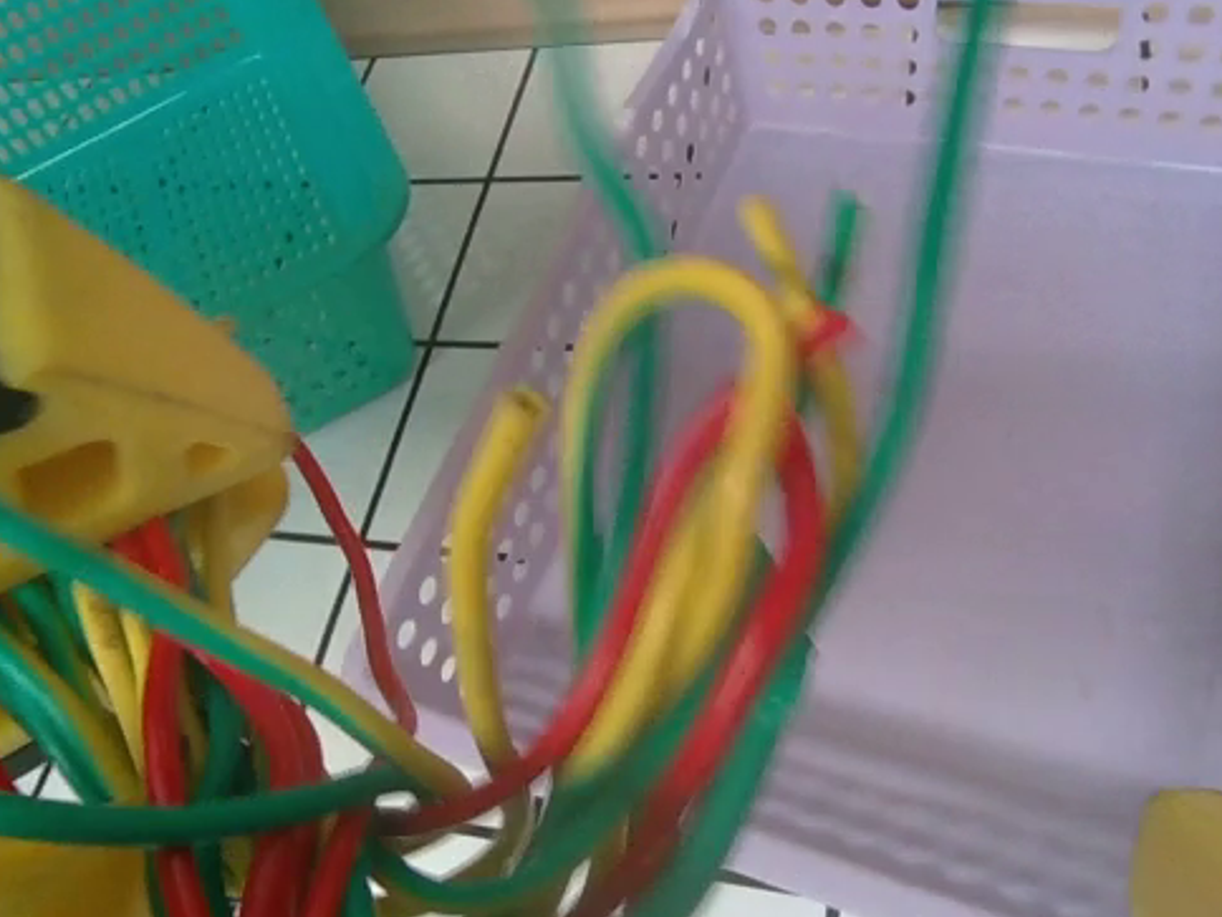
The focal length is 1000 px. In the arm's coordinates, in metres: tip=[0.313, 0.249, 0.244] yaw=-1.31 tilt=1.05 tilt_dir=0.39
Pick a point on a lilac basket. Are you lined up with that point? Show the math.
Lilac basket: pixel (1134, 574)
Going straight down, the gripper lands at: (655, 851)
Offset right in the image ≈ 0.112 m
Offset up in the image ≈ 0.128 m
Image right, in the arm's axes = (cos(yaw), sin(yaw)) = (cos(-1.31), sin(-1.31)) = (0.258, -0.966)
Image up, in the arm's axes = (-sin(yaw), cos(yaw)) = (0.966, 0.258)
Move = offset right * image right + offset up * image up = 0.112 * (0.258, -0.966) + 0.128 * (0.966, 0.258) = (0.153, -0.075) m
Goal = tip + move = (0.313, 0.249) + (0.153, -0.075) = (0.466, 0.174) m
Length of the move = sqrt(0.153^2 + (-0.075)^2) = 0.170 m
Lined up (within 0.02 m)? 0.170 >= 0.02, so no
